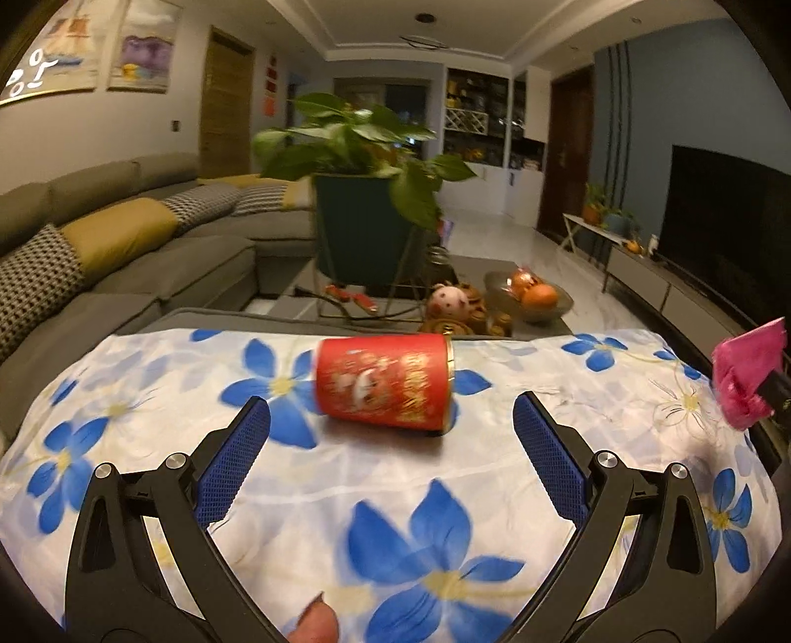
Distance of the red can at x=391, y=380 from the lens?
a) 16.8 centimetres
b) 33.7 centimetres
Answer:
a
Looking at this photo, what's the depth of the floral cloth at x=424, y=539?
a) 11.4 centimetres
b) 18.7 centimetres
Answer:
a
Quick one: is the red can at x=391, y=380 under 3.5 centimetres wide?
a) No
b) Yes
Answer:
a
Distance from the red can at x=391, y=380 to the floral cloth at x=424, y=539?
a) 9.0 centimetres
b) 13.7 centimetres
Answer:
a
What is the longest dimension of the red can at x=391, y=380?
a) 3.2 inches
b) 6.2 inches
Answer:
a
